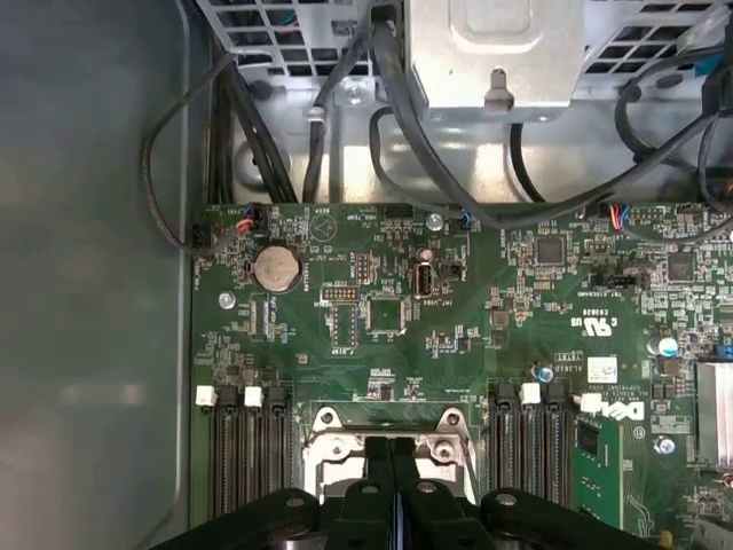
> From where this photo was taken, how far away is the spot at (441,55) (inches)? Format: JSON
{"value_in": 5}
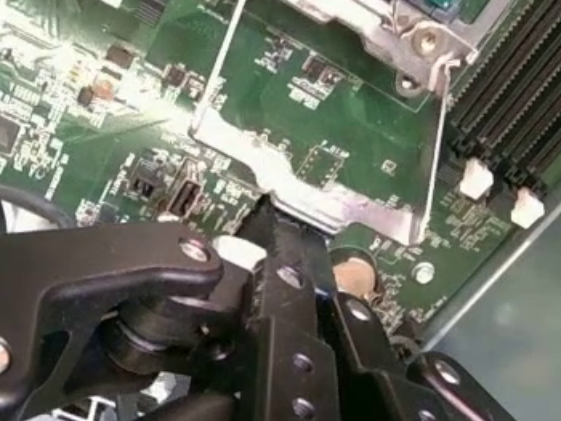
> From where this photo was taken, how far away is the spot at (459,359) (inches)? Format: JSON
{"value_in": 9}
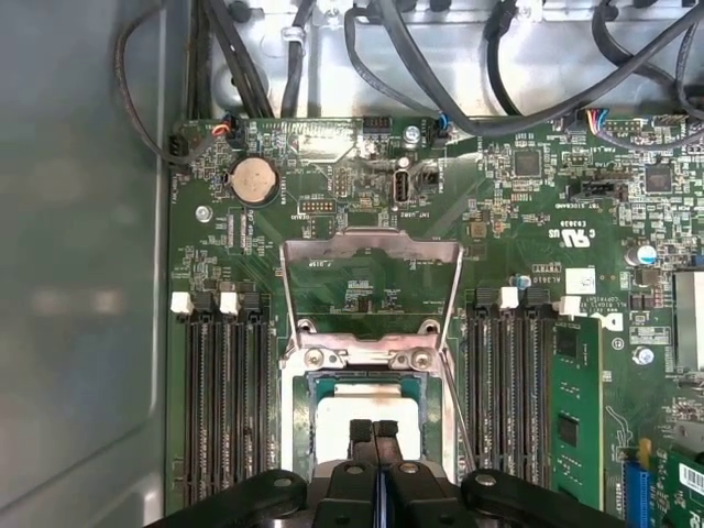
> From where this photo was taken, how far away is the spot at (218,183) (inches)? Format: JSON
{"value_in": 8}
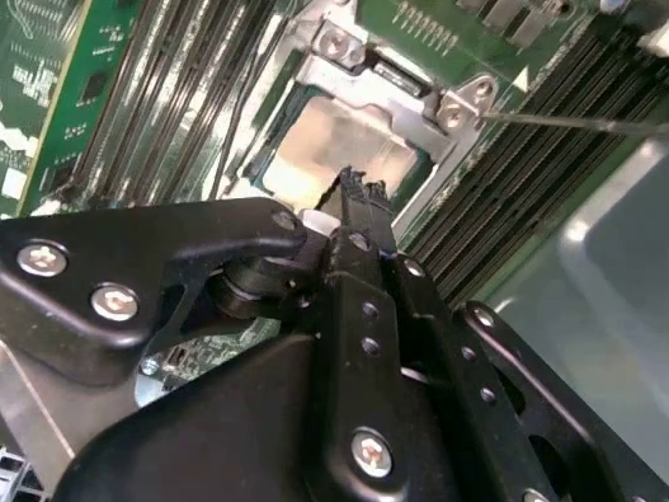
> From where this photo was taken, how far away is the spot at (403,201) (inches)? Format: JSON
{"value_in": 7}
